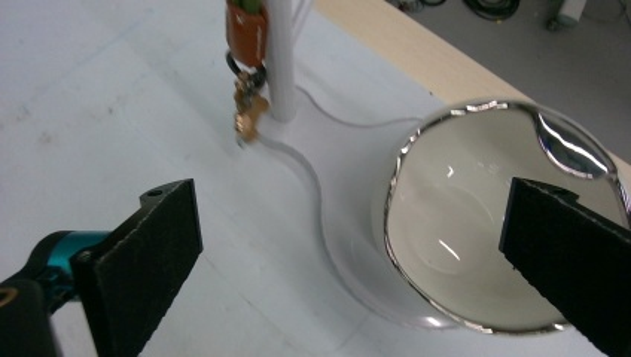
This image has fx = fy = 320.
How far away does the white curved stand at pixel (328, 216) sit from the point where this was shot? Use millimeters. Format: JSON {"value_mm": 247}
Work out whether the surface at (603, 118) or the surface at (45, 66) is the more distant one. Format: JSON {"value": "surface at (603, 118)"}
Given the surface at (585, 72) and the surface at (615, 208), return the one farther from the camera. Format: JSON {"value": "surface at (585, 72)"}
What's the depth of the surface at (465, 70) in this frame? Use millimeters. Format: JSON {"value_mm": 333}
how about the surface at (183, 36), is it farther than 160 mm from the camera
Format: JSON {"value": true}
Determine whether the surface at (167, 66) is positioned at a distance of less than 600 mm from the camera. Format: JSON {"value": true}
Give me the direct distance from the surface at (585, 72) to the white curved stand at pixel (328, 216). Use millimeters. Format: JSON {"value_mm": 1358}
